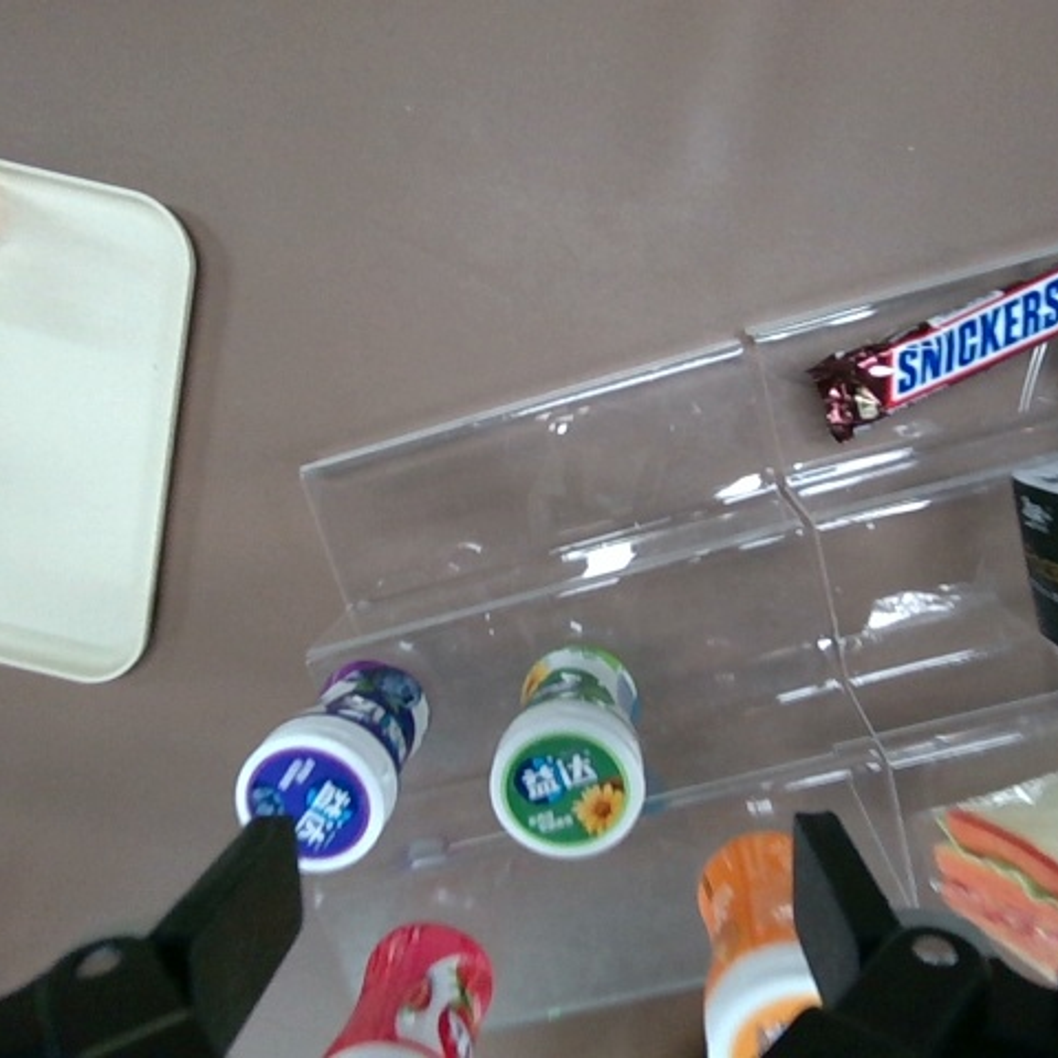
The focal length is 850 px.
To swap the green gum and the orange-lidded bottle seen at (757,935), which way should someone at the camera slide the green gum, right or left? right
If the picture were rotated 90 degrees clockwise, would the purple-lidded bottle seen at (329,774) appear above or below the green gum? above
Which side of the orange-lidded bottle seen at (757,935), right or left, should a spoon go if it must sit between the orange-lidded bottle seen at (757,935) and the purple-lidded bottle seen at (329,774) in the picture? left
